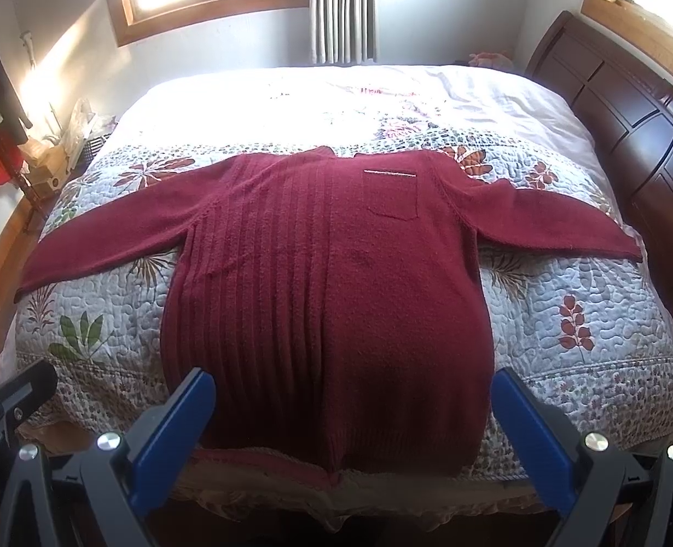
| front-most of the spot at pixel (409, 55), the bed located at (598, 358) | the bed located at (598, 358) |
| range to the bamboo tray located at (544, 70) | no bamboo tray in this image |
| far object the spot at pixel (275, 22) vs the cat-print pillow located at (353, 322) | not in frame |
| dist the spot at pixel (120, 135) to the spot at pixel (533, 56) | 196 cm |
